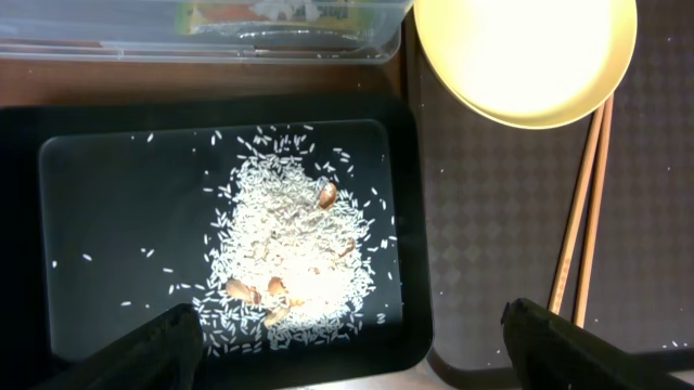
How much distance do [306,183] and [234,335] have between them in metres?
0.12

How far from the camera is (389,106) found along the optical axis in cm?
25.0

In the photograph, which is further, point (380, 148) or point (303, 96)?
point (380, 148)

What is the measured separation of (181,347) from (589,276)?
314 millimetres

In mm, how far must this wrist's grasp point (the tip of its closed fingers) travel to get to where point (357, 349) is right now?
182

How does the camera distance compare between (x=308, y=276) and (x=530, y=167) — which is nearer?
(x=308, y=276)

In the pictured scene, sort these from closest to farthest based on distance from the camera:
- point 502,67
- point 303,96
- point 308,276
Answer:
1. point 303,96
2. point 308,276
3. point 502,67

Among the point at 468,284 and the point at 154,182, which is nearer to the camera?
the point at 154,182

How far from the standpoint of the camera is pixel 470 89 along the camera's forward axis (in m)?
0.28

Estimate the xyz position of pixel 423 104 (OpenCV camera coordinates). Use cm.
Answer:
(5.8, -7.1, 27.5)

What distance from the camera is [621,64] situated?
0.900 ft

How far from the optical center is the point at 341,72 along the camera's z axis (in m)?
0.27

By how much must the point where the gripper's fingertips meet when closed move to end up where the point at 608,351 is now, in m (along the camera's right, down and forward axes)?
(0.049, -0.005, -0.031)

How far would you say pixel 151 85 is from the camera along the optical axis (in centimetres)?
25.0

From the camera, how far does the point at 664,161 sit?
0.988 ft

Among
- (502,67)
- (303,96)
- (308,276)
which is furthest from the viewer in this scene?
(502,67)

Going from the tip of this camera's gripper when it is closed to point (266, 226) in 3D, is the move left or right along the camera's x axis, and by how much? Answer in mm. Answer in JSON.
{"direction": "left", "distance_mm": 60}

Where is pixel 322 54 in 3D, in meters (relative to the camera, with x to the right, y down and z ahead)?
(-0.020, -0.106, 0.265)

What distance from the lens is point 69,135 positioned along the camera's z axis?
0.24m

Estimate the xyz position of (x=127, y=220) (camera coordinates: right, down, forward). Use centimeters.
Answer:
(-15.6, 1.7, 24.5)

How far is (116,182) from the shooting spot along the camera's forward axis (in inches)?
9.65

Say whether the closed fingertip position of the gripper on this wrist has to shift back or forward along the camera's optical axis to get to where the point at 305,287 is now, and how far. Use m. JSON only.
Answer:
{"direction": "forward", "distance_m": 0.163}

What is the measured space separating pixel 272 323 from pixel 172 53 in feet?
0.68

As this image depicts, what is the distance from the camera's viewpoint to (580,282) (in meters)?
0.29

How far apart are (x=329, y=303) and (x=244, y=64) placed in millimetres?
188

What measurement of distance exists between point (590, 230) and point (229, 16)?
1.042 ft

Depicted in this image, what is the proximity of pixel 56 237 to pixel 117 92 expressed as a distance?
0.11 metres
